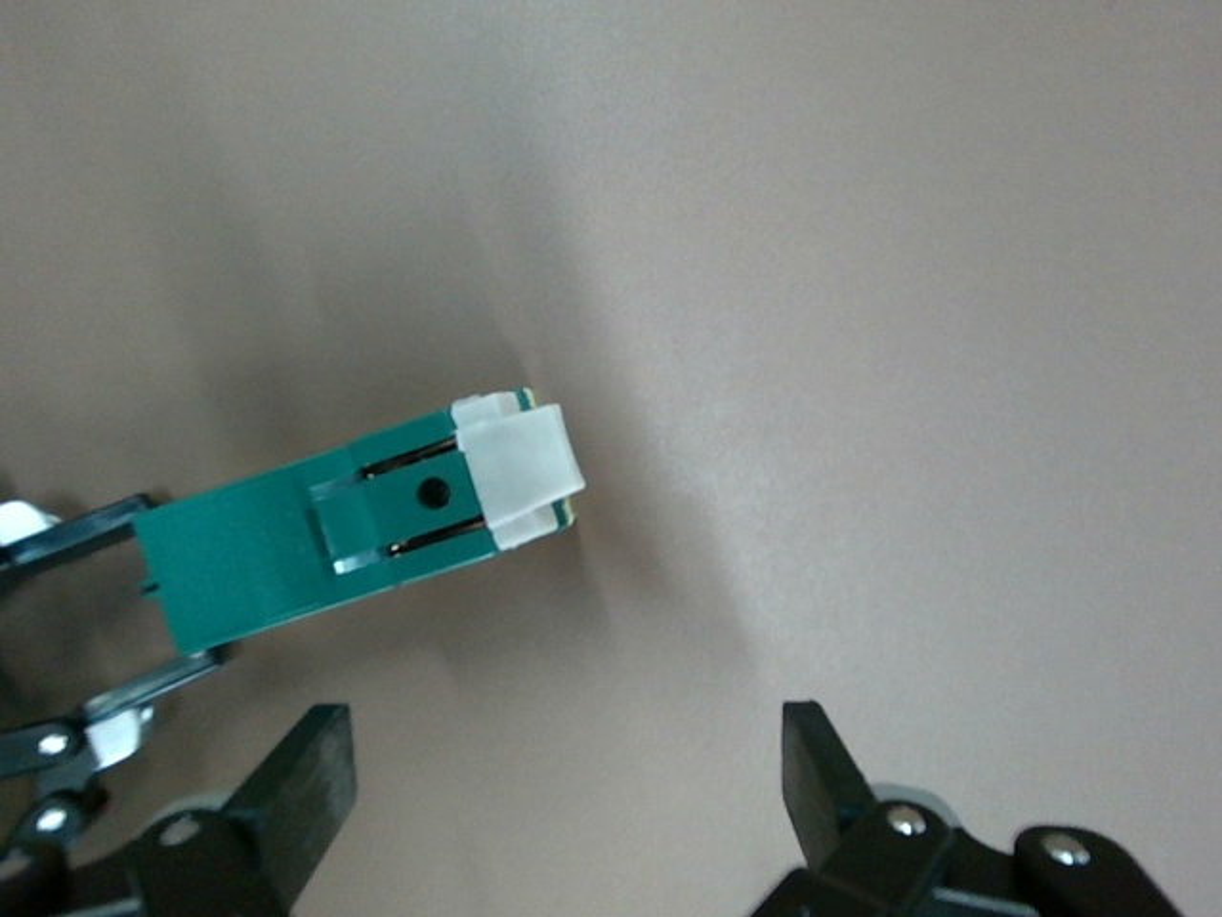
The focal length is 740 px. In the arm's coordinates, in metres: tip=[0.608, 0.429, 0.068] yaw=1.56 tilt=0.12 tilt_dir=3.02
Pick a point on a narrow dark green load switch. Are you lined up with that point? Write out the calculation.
Narrow dark green load switch: at (468, 482)
Where the gripper would land: (577, 643)
Offset right in the image: about -0.027 m
Offset up in the image: about 0.054 m
Image right, in the arm's axes = (cos(yaw), sin(yaw)) = (cos(1.56), sin(1.56)) = (0.011, 1.000)
Image up, in the arm's axes = (-sin(yaw), cos(yaw)) = (-1.000, 0.011)
Move = offset right * image right + offset up * image up = -0.027 * (0.011, 1.000) + 0.054 * (-1.000, 0.011) = (-0.054, -0.026) m
Goal = tip + move = (0.608, 0.429) + (-0.054, -0.026) = (0.554, 0.403) m
Distance to move = sqrt((-0.054)^2 + (-0.026)^2) = 0.060 m
Lined up (within 0.02 m)? 0.060 >= 0.02, so no
